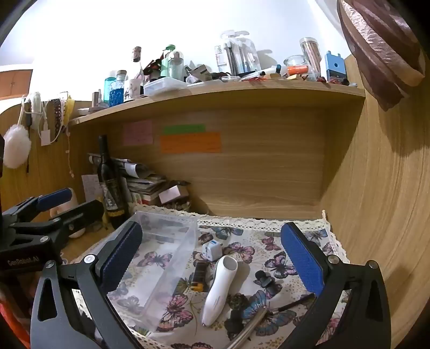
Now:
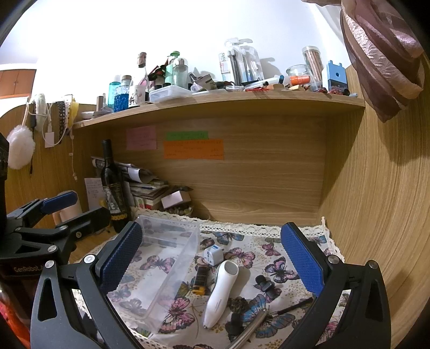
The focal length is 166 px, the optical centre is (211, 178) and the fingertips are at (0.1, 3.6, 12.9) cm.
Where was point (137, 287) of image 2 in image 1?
[135, 284]
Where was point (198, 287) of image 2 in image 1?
[196, 284]
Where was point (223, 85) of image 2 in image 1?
[219, 76]
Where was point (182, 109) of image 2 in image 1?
[177, 101]
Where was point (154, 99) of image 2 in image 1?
[149, 92]
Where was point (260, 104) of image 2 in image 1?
[257, 94]
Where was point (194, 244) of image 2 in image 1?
[193, 239]
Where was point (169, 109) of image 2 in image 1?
[165, 102]
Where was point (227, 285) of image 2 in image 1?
[226, 281]
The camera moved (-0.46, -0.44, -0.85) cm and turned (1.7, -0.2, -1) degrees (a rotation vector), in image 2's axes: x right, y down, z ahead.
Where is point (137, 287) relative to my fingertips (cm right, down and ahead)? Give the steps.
Same point in image 1: (135, 284)
Lens distortion: too large to triangulate
Depth ≈ 25.1 cm
Right of the camera ≈ -14.5 cm
Down from the camera ≈ 21.6 cm
From the fingertips = (right, down, depth) - fingertips = (-14.5, 21.6, 25.1) - (0.1, 3.6, 12.9) = (-14.6, 18.0, 12.2) cm
If I closed now, would that point be between the fingertips? no
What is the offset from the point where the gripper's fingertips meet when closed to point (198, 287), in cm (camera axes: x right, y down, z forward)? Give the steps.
Same point in image 1: (196, 284)
Lens distortion: too large to triangulate
Depth ≈ 25.7 cm
Right of the camera ≈ -2.4 cm
Down from the camera ≈ 20.3 cm
From the fingertips = (right, down, depth) - fingertips = (-2.4, 20.3, 25.7) - (0.1, 3.6, 12.9) = (-2.5, 16.7, 12.8) cm
If I closed now, would that point be between the fingertips? no
